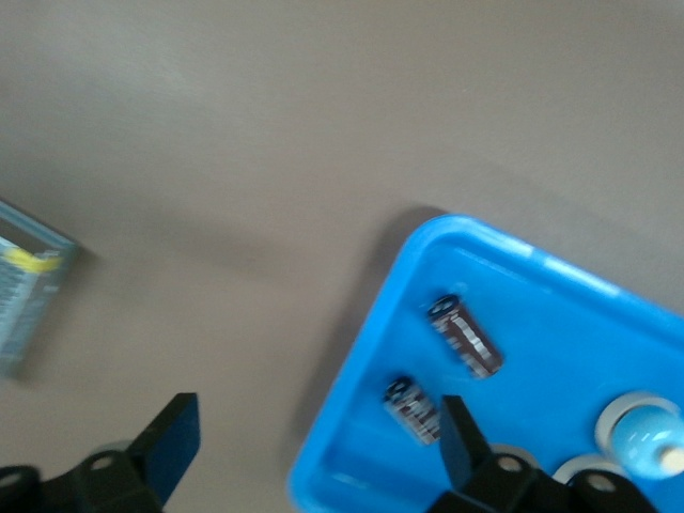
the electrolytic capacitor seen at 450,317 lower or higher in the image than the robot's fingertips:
higher
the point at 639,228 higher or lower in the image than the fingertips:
higher
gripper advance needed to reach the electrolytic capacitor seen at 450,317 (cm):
13.4
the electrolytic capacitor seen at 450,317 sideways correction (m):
right by 0.085
